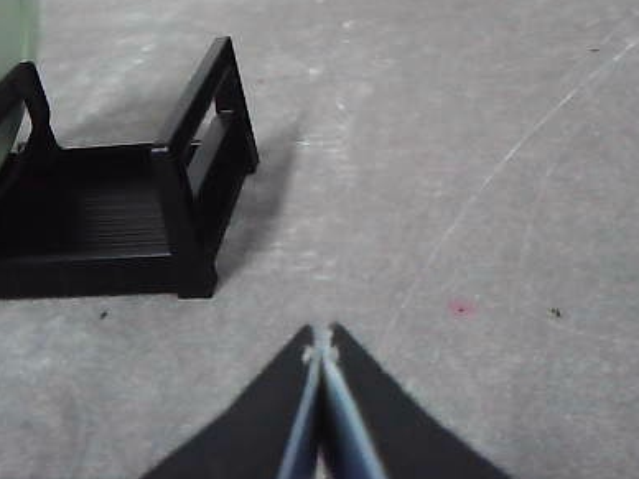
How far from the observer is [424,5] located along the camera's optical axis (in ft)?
1.948

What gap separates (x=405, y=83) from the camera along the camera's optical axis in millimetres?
487

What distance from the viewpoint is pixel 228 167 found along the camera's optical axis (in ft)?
1.291

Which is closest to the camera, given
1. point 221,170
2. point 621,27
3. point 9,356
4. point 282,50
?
point 9,356

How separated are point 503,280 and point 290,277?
9.5cm

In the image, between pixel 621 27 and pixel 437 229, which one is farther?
pixel 621 27

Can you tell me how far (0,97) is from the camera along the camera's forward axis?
37.8cm

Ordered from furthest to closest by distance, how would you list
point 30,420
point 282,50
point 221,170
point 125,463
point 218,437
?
1. point 282,50
2. point 221,170
3. point 30,420
4. point 125,463
5. point 218,437

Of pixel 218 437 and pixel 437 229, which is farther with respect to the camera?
pixel 437 229

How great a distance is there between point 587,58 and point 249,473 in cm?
45.3

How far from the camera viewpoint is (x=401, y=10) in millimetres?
591

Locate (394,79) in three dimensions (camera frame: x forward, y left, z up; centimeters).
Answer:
(49.2, -5.0, 10.7)

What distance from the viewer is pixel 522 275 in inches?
12.56

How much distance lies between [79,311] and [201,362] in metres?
0.075

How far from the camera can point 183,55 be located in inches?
23.08

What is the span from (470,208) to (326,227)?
2.81 inches

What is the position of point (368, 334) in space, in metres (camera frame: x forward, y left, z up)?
(0.306, -0.020, -0.039)

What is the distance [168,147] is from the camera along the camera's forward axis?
0.297 meters

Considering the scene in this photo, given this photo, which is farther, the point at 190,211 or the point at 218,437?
the point at 190,211

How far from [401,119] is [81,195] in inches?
7.56

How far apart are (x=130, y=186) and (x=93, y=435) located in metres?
0.169

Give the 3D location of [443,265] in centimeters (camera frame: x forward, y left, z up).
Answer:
(33.2, -5.6, -1.2)

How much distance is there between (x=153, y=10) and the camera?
2.237 feet
